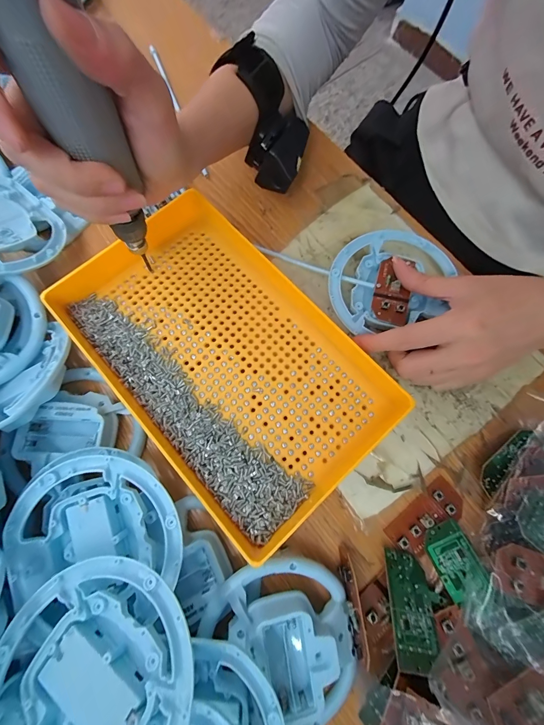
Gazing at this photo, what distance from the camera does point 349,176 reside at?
30.9 cm

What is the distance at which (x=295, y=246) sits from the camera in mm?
288

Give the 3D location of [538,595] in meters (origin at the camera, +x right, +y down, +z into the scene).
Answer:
(0.160, 0.140, 0.187)

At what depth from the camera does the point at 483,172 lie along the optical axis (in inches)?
10.39

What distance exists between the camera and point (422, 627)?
0.626ft

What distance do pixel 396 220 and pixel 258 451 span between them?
0.805 ft

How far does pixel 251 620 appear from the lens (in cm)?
18.9

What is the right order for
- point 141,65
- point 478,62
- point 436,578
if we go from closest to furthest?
point 141,65 < point 436,578 < point 478,62

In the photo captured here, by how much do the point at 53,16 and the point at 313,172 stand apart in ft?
0.83

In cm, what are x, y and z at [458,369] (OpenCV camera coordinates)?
(13.2, 0.5, 22.1)

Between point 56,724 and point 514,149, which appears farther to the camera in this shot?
point 514,149

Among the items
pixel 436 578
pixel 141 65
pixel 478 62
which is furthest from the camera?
pixel 478 62

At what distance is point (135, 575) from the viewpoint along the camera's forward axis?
169mm

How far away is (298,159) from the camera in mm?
274

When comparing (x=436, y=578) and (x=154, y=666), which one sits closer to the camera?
(x=154, y=666)

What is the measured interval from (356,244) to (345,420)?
148mm

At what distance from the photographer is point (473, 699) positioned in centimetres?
18.4

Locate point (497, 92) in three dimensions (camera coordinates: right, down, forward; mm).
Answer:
(160, -191, 221)

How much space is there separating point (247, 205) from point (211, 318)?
0.13 meters

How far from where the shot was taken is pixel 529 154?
220mm

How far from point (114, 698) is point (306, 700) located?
11.1 centimetres

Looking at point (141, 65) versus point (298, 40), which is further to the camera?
point (298, 40)

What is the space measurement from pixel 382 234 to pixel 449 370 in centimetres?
12.8
